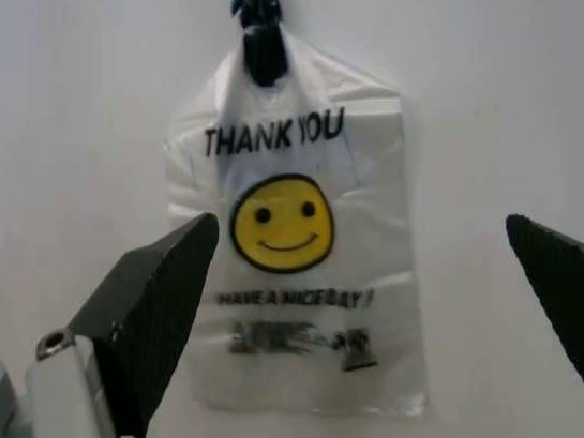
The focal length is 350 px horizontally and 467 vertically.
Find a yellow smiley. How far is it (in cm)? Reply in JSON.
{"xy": [282, 221], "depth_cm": 41.4}
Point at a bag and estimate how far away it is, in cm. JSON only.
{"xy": [309, 325], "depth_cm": 42.4}
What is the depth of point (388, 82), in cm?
37.6
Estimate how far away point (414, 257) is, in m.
0.393
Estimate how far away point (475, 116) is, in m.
0.360
